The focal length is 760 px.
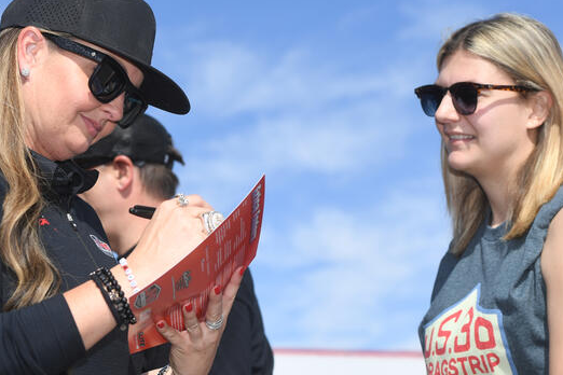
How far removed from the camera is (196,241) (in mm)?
1762

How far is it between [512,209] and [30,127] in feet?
5.47

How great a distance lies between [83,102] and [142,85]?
1.14ft

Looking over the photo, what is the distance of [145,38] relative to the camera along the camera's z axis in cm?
224

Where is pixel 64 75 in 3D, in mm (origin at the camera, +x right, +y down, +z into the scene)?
(-598, -307, 2058)

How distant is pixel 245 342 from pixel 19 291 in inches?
48.7

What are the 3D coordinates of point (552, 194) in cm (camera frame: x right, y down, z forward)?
(91, 2, 255)

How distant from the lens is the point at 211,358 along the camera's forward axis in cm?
227

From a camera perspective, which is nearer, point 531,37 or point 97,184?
point 531,37

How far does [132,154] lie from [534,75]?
199cm

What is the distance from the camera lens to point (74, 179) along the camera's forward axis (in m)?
2.14

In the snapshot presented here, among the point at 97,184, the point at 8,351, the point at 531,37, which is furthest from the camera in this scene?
the point at 97,184

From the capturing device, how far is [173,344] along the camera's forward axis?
2.23 meters

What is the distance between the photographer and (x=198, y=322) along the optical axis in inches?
82.0

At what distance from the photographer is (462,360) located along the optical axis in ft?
8.44

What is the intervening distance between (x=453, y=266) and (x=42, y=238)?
1709 mm

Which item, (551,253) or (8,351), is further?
(551,253)

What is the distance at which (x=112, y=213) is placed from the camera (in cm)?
378

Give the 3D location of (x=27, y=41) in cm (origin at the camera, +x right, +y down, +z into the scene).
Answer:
(-70, -40, 206)

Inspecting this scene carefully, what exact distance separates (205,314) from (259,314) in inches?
42.1

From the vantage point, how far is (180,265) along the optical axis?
1.66 metres

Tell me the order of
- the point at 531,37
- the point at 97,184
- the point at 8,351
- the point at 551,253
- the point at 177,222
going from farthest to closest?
the point at 97,184
the point at 531,37
the point at 551,253
the point at 177,222
the point at 8,351

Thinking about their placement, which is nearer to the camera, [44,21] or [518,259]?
[44,21]
